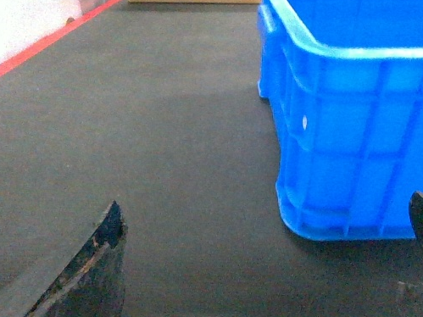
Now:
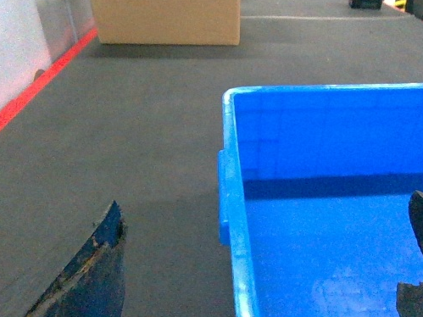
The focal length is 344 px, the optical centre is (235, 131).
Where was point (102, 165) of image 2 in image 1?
[135, 73]
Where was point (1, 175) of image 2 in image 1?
[39, 78]
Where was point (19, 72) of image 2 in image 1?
[52, 13]
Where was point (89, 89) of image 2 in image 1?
[119, 29]
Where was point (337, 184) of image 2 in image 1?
hidden
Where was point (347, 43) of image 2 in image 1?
hidden
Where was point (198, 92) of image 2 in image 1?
[225, 32]
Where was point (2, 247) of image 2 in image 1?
[44, 120]
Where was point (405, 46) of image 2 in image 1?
out of view
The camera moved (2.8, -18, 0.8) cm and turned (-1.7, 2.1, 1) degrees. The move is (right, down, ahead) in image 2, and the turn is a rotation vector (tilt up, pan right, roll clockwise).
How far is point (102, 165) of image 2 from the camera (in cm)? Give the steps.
In image 1: (135, 73)
Lens distortion: small
Without the rotation = (135, 73) rotated by (1.7, -2.1, -1) degrees = (119, 64)
Shift in y = 64 − 165 = -101 px
Pixels from centre = 64 − 131 = -67 px
Depth = (focal length × move down − pixels from centre × move ahead) / shift = (344 × (-18) − (-67) × 0.8) / (-101) = (-6192 − (-53.6)) / (-101) = -6138.4 / (-101) = 60.8 cm
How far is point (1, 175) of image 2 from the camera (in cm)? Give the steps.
In image 1: (39, 78)
Lens distortion: small
Without the rotation = (39, 78) rotated by (1.7, -2.1, -1) degrees = (20, 70)
Shift in y = 70 − 175 = -105 px
Pixels from centre = 70 − 131 = -61 px
Depth = (focal length × move down − pixels from centre × move ahead) / shift = (344 × (-18) − (-61) × 0.8) / (-105) = (-6192 − (-48.8)) / (-105) = -6143.2 / (-105) = 58.5 cm
